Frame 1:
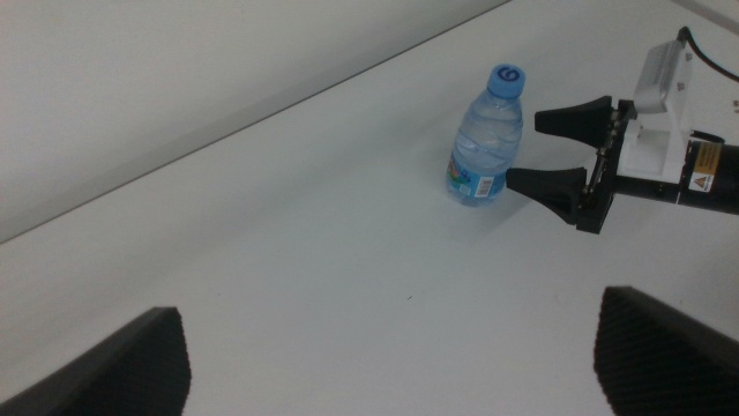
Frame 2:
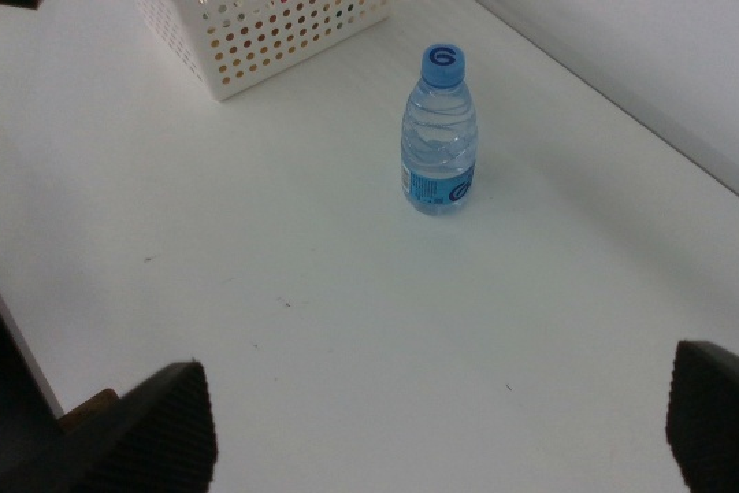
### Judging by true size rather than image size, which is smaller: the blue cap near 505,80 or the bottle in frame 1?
the blue cap

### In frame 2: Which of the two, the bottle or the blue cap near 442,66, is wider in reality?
the bottle

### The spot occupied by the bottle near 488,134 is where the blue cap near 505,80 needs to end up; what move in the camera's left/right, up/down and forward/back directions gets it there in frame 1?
6 millimeters to the left / 41 millimeters down / 40 millimeters forward

